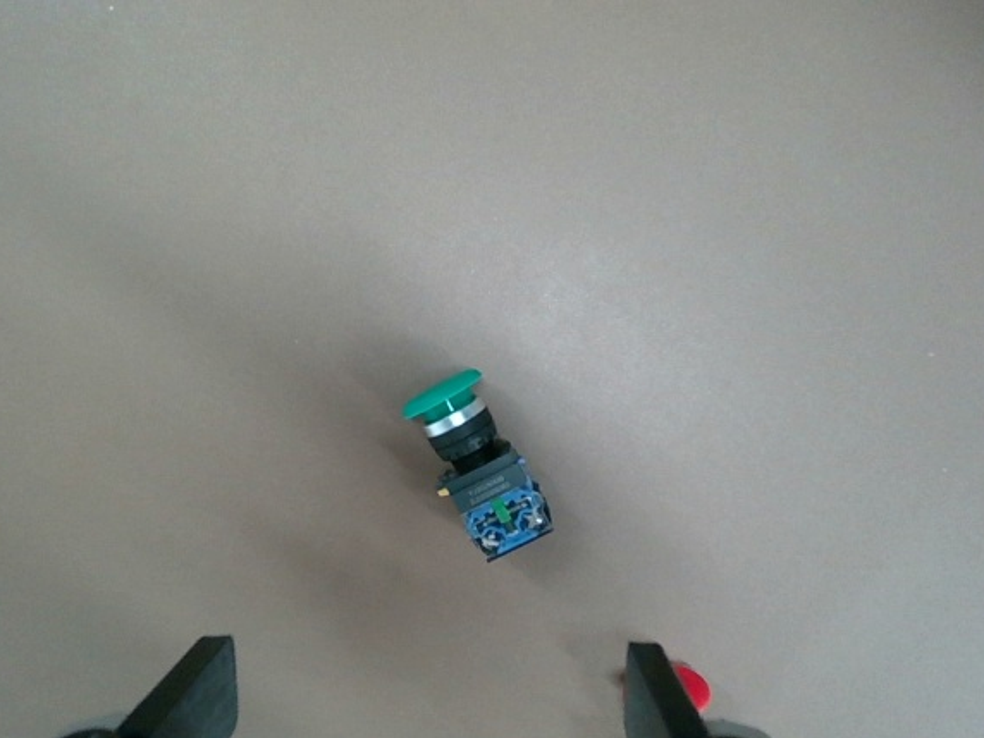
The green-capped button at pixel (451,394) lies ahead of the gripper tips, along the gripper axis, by 11.9 cm.
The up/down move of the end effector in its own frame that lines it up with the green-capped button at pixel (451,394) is 5.5 cm up.
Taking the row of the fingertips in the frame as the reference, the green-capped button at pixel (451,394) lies above it.
